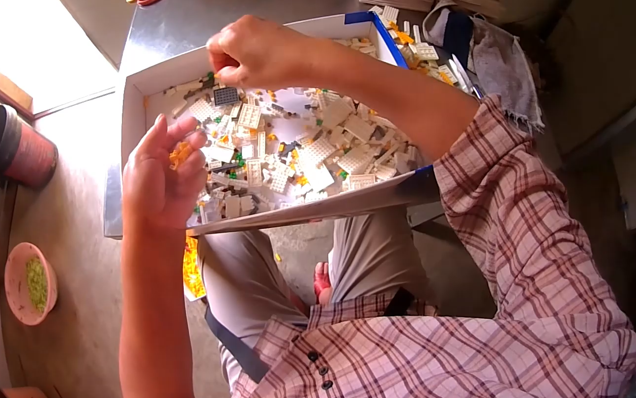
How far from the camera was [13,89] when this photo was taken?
3.462ft

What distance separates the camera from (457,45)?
0.41 meters

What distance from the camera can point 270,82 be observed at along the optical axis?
26.7 cm

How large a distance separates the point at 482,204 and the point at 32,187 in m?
1.73

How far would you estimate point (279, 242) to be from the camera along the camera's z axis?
101.6cm

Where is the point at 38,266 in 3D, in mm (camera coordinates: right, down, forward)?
(-1205, 354, 887)

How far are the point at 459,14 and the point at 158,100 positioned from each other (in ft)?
1.65

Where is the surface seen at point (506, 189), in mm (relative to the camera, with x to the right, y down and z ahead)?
(182, -4, 250)

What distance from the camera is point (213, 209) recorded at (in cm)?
33.7

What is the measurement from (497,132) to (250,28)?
252 mm

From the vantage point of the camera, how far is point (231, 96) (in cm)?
36.0

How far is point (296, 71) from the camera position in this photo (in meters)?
0.25

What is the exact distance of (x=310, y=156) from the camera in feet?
1.15

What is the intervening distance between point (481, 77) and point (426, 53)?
10.2cm

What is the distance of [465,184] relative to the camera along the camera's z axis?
0.913 feet

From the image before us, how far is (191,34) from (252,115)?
8.38 inches

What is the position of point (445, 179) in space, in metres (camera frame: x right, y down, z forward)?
(0.129, -0.016, 0.285)
